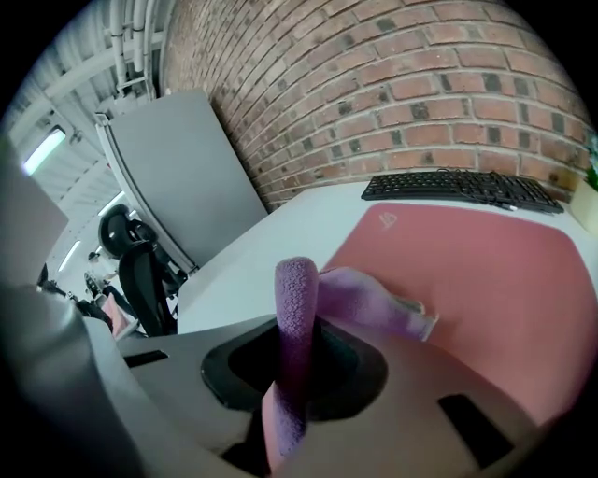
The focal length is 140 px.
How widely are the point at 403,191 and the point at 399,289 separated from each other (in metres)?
0.21

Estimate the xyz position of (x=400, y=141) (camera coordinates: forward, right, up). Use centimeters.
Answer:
(26.5, 25.6, 26.0)

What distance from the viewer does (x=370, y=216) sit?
24.1cm

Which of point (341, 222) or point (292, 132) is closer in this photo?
point (341, 222)

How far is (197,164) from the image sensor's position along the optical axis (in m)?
0.52

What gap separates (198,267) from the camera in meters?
0.59

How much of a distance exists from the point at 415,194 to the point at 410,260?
0.537ft

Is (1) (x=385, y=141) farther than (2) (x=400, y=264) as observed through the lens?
Yes

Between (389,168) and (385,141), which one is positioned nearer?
(385,141)

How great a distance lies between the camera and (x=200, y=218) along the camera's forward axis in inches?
22.60

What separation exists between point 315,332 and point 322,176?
0.53 meters

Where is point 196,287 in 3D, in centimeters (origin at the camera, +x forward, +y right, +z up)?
(30.0, -25.7, -10.8)

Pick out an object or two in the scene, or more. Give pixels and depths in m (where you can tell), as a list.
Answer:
- brick wall [392,84]
- cloth [291,307]: 0.086 m
- keyboard [462,186]

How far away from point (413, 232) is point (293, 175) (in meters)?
0.54

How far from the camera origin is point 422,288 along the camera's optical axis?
0.357 ft

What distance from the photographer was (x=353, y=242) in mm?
205

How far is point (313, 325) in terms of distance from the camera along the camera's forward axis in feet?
0.29

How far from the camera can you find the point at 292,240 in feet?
0.94
